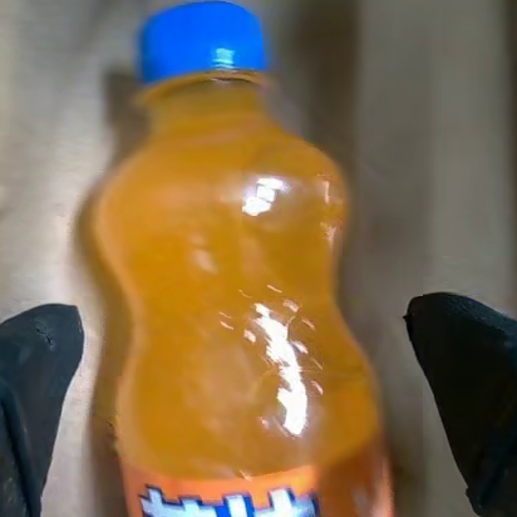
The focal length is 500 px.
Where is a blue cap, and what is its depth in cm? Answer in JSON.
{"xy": [202, 39], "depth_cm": 10.4}
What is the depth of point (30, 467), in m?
0.074
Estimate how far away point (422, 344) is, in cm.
9.6
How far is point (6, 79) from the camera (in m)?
0.117
